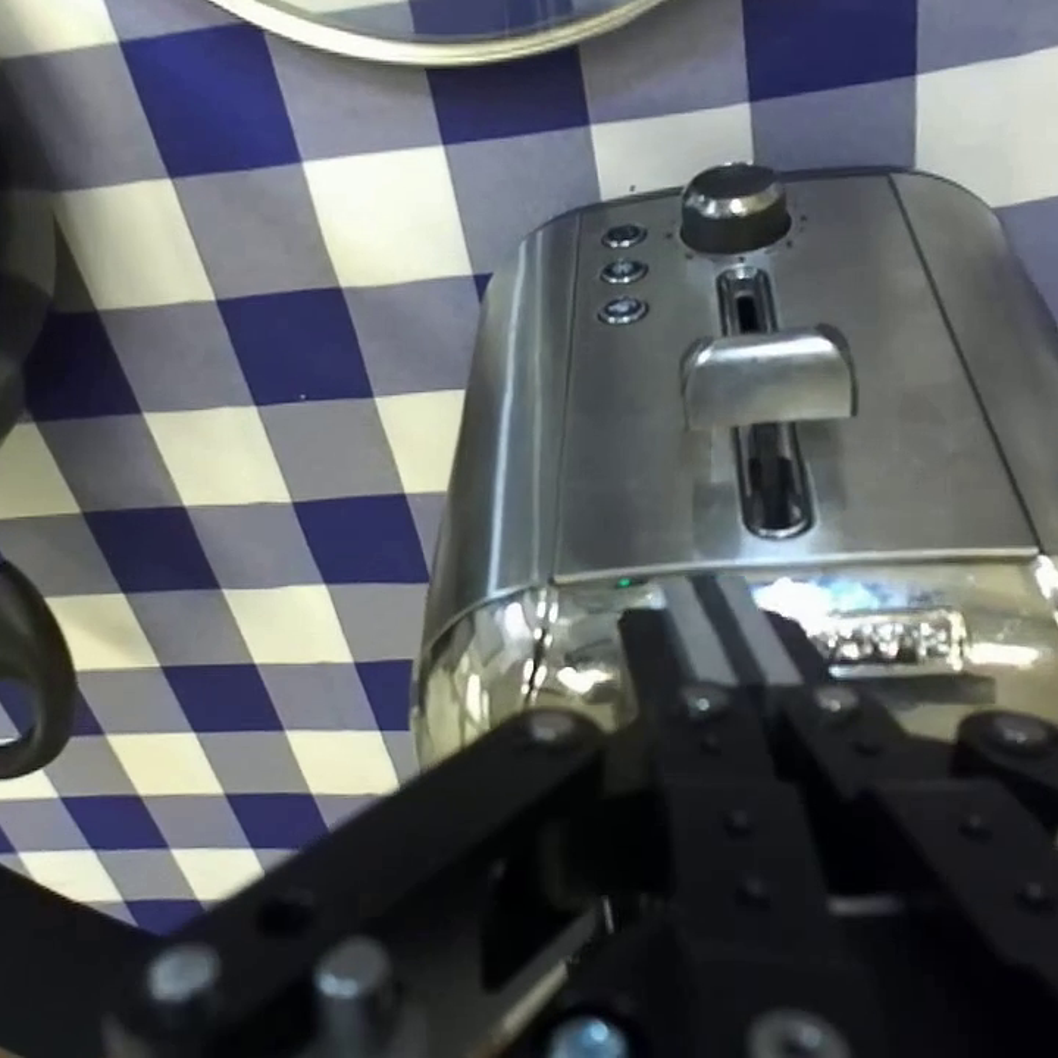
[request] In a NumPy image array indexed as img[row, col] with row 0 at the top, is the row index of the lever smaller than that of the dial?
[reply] No
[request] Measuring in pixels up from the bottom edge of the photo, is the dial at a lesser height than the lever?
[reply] No
